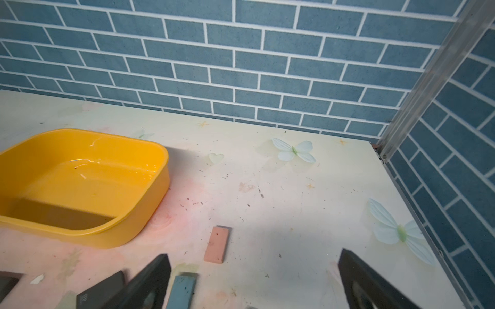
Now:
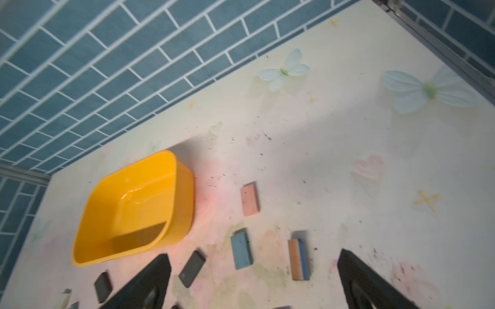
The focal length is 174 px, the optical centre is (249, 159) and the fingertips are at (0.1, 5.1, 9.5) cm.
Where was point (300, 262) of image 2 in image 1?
out of view
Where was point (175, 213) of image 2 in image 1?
[130, 214]
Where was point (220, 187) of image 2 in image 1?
[191, 213]
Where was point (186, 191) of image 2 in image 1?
[154, 198]
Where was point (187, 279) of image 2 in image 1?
[85, 305]
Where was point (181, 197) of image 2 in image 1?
[148, 199]
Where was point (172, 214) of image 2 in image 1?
[126, 214]
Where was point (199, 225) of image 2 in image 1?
[144, 242]
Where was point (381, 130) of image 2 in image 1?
[360, 246]
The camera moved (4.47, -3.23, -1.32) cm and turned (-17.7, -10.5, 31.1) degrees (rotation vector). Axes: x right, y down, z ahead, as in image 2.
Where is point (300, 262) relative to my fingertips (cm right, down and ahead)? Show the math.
In image 1: out of view, so can't triangulate
Depth ≈ 21.8 cm
Right of the camera ≈ 6.4 cm
Down from the camera ≈ 12.0 cm
From the fingertips = (right, down, depth) − fingertips = (6.4, 12.0, 21.8) − (0.1, 5.1, 9.5) = (6.3, 6.9, 12.3) cm
Would closing now pinch that exact spot? no
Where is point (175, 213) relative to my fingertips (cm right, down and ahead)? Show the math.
In image 1: (130, 214)
Lens distortion: small
Without the rotation = (130, 214) rotated by (17.7, 10.5, -31.1) degrees = (202, 195)
Shift in x = 202 − 175 = 27 px
Pixels from centre = 202 − 249 = -47 px
Depth = (focal length × move right − pixels from centre × move ahead) / shift = (174 × 4.47 − (-47) × (-1.32)) / 27 = (777.78 − 62.04) / 27 = 715.74 / 27 = 26.5 cm
Right of the camera ≈ -11.3 cm
Down from the camera ≈ 7.6 cm
From the fingertips = (right, down, depth) − fingertips = (-11.3, 7.6, 26.5) − (0.1, 5.1, 9.5) = (-11.4, 2.5, 17.0) cm
Would closing now pinch that exact spot? no
